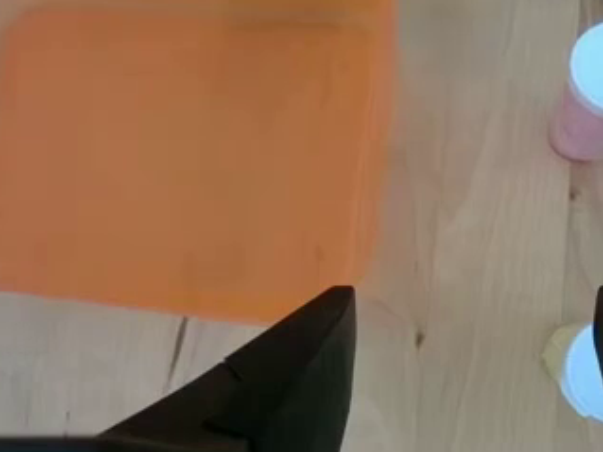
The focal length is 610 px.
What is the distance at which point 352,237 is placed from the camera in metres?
0.229

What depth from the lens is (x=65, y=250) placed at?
25.7 cm

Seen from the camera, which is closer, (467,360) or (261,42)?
(467,360)

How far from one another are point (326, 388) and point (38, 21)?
0.807ft

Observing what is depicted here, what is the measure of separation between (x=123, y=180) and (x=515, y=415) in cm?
17.2

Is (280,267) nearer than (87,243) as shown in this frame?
Yes

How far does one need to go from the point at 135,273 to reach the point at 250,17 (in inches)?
4.34

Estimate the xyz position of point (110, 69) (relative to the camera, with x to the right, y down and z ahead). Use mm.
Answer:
(-76, -64, 265)

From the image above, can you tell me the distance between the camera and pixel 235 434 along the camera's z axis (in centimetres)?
6.2

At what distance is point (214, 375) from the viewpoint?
2.99 inches

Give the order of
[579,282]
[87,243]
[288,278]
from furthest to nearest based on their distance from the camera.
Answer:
1. [87,243]
2. [288,278]
3. [579,282]

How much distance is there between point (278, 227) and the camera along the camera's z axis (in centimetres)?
23.7

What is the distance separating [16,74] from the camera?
275 mm

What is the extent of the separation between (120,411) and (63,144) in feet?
0.352

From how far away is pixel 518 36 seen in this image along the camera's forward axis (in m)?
0.224

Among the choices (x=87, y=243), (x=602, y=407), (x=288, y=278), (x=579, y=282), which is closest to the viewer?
(x=602, y=407)

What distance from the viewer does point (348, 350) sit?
0.097m

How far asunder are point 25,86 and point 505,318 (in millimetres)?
214

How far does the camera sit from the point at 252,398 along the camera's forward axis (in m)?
0.069

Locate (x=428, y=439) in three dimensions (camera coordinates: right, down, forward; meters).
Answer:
(0.044, 0.075, 0.211)

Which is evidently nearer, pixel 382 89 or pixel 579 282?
pixel 579 282

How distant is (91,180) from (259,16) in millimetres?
93

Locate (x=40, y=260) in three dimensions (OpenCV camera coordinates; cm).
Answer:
(-9.9, 1.3, 25.9)
